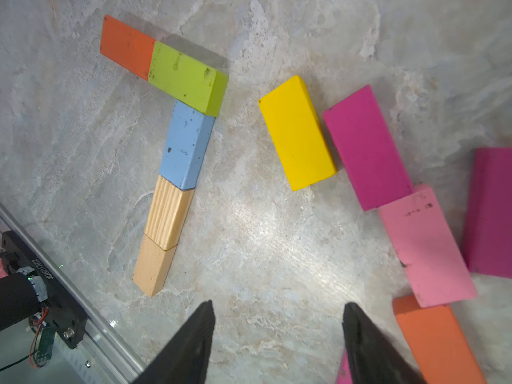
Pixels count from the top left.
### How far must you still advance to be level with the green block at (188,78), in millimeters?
114 millimeters.

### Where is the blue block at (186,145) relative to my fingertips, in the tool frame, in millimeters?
Left 77 millimeters, up 43 millimeters, forward 104 millimeters.

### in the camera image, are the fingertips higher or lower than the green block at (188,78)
Lower.

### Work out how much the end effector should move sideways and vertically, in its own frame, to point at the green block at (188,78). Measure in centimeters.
Left 7.1 centimeters, up 8.7 centimeters.

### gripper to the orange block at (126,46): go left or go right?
Left.

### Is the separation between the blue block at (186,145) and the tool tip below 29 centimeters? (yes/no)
Yes.

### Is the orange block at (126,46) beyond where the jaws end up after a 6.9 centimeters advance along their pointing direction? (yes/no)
Yes.

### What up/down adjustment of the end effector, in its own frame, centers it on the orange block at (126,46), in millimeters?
Up 109 millimeters.

